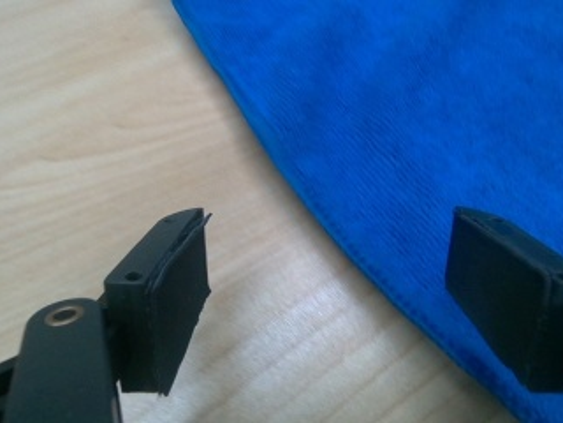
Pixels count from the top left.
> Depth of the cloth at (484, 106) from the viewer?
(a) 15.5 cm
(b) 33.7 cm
a
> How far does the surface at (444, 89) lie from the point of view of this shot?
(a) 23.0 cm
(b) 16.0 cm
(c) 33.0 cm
b
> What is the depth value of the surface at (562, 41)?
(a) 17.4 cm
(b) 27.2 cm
a
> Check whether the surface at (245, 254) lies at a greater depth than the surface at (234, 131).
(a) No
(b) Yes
a
